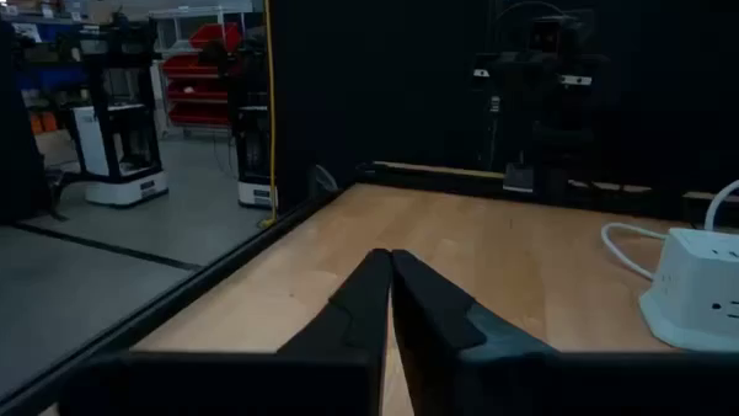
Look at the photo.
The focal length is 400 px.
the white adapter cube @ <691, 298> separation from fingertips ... 37.8 cm
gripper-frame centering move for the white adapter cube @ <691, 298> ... right 28.8 cm, down 14.3 cm
